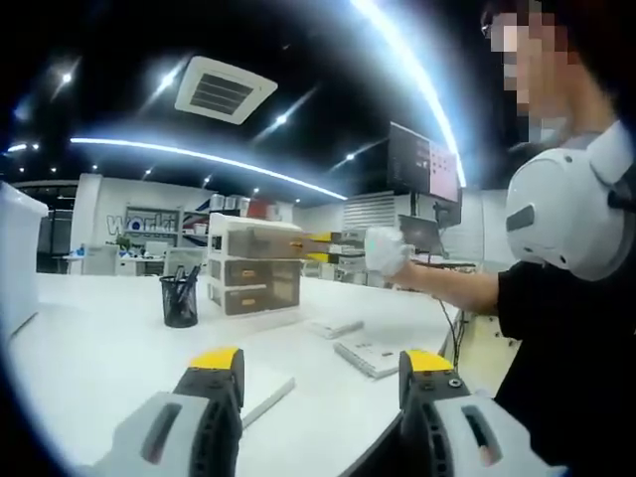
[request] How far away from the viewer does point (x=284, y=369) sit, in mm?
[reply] About 257 millimetres
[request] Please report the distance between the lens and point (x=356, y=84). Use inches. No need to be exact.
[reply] About 71 inches
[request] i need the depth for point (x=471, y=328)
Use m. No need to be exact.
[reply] About 2.18 metres
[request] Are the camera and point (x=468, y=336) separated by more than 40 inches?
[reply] Yep
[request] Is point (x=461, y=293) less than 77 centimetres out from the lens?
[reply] Yep
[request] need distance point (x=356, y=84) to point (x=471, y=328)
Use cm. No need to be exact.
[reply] About 339 centimetres
